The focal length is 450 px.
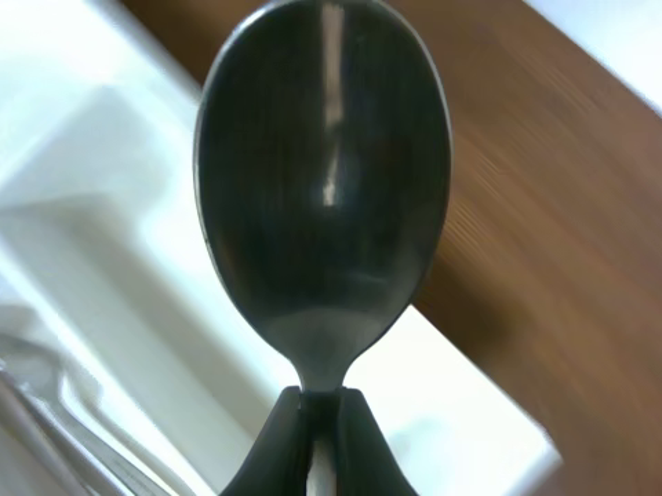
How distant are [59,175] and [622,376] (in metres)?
0.31

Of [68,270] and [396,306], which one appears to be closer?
[396,306]

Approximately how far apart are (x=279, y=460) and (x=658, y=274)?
260 millimetres

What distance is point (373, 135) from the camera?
0.288 feet

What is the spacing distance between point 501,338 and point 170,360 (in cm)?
17.5

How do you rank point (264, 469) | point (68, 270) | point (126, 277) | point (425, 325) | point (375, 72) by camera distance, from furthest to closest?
point (126, 277) > point (68, 270) > point (425, 325) > point (375, 72) > point (264, 469)

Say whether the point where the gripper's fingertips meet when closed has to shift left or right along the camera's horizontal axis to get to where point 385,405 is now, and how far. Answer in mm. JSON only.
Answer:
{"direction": "right", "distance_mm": 31}

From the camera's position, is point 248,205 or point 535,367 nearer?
point 248,205

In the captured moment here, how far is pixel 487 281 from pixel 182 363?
169mm

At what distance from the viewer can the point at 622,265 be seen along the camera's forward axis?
0.808ft

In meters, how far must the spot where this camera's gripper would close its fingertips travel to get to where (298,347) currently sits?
0.01

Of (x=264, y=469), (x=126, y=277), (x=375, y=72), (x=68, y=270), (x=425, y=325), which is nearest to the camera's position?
(x=264, y=469)

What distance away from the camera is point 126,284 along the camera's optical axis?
239 millimetres

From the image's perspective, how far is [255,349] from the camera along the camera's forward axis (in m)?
0.24

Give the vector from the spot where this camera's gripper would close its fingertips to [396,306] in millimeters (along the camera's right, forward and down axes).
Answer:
(17, 1, -22)

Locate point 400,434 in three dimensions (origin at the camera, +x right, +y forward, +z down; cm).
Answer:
(3.5, 22.8, 9.5)

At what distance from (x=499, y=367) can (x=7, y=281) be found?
0.895ft

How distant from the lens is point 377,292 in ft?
0.31

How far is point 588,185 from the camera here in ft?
0.83

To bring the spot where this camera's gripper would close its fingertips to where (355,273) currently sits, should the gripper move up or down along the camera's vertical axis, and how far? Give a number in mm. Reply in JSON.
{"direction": "up", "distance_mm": 29}

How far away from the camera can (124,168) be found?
24.4 centimetres

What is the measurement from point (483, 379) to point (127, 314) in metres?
0.18

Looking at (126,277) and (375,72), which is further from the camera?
(126,277)

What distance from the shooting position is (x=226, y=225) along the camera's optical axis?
3.58 inches

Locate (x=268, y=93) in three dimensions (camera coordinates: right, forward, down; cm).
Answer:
(-1.2, 8.5, -3.0)

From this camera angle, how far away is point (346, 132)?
0.286 feet

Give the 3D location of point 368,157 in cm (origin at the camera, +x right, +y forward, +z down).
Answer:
(0.7, 8.9, -1.8)
